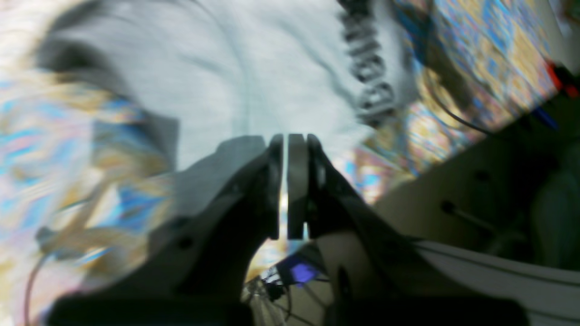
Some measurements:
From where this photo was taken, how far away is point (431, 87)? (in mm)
Approximately 341 mm.
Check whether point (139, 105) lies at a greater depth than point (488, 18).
no
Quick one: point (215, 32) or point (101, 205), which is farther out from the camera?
Probably point (215, 32).
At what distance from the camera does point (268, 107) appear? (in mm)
223 mm from the camera.
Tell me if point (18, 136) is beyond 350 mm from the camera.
no
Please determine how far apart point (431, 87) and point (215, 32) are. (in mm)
Just about 289 mm.
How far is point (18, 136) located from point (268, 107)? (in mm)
Estimated: 169 mm.
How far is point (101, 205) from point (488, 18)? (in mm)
I'd say 629 mm.
